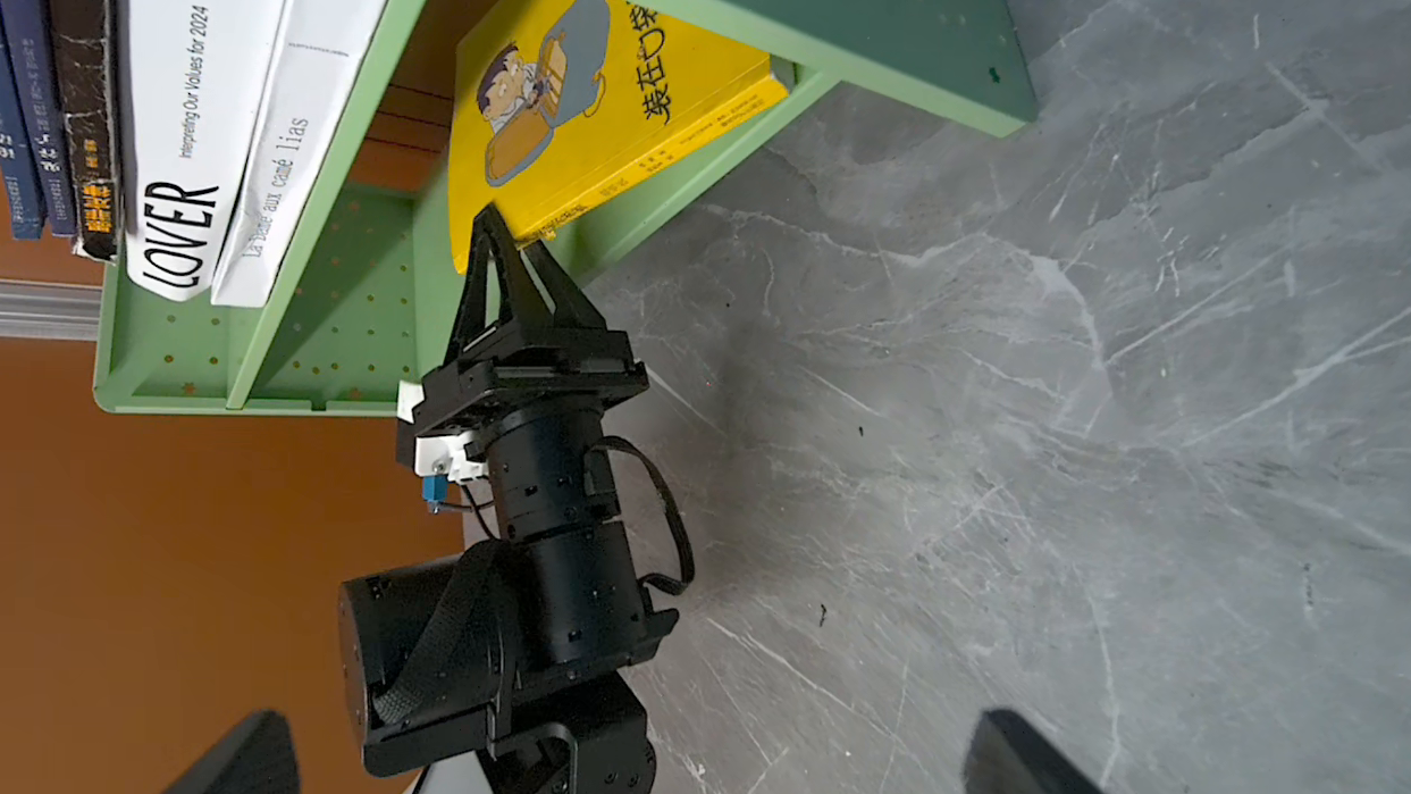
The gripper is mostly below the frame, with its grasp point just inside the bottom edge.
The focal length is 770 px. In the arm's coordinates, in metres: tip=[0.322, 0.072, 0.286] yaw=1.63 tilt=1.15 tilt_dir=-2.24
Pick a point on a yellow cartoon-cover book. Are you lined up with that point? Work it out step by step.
Yellow cartoon-cover book: at (595, 85)
Spot straight below the gripper: (1377, 578)
Gap right in the image ≈ -0.207 m
Gap up in the image ≈ 0.199 m
Image right, in the arm's axes = (cos(yaw), sin(yaw)) = (cos(1.63), sin(1.63)) = (-0.059, 0.998)
Image up, in the arm's axes = (-sin(yaw), cos(yaw)) = (-0.998, -0.059)
Move = gap right · image right + gap up · image up = -0.207 · (-0.059, 0.998) + 0.199 · (-0.998, -0.059) = (-0.186, -0.218) m
New position = tip + move = (0.322, 0.072) + (-0.186, -0.218) = (0.136, -0.146) m
Distance to move = √((-0.186)² + (-0.218)²) = 0.287 m
Lined up (within 0.02 m)? 0.287 ≥ 0.02, so no
